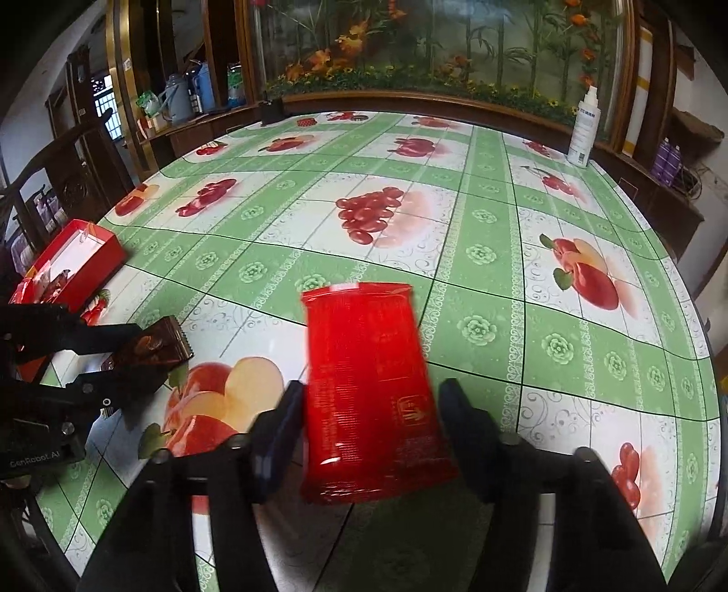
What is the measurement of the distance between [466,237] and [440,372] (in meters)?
0.12

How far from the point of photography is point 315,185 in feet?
0.86

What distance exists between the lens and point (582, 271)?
0.581 ft

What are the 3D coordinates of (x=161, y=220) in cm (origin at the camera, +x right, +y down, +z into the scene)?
(-25.0, -11.1, 25.1)

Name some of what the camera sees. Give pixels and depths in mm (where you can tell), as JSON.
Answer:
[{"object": "brown chocolate packet", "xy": [157, 349], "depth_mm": 128}, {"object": "red packet", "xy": [369, 387], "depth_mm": 115}, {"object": "white spray bottle", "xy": [583, 132]}]

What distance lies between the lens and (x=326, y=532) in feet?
0.28

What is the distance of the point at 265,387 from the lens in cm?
12.8

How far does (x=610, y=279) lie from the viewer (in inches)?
6.79

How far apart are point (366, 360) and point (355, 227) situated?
12.1cm

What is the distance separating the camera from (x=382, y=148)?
13.34 inches

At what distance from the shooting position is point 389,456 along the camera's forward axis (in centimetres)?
9.7

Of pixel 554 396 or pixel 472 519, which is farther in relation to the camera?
pixel 554 396

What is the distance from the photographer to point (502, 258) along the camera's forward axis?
0.18 meters

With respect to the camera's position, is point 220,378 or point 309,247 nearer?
point 220,378

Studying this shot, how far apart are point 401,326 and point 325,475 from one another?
0.253 feet

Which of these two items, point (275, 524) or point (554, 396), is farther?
point (554, 396)

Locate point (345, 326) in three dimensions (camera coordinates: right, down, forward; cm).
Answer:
(-1.3, 0.6, 13.5)

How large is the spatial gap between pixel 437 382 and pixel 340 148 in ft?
1.13
